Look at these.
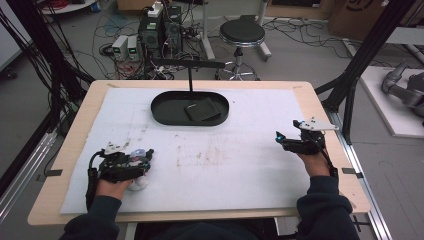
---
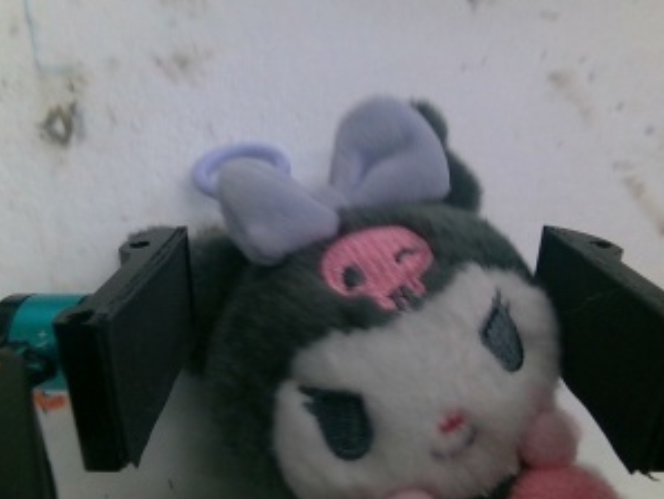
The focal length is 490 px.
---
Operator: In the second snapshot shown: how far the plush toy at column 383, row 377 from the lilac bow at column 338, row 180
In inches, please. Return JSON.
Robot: {"answer_in": 1.8}
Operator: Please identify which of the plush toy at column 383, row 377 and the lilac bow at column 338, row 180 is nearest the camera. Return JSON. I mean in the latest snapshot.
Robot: {"answer": "plush toy"}
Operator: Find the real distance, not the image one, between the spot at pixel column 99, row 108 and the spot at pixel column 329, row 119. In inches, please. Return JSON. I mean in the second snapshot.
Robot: {"answer_in": 2.9}
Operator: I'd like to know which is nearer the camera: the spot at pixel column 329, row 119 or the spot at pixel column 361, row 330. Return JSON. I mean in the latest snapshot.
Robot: {"answer": "spot at pixel column 361, row 330"}
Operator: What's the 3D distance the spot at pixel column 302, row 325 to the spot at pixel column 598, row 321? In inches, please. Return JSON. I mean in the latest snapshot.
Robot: {"answer_in": 2.0}
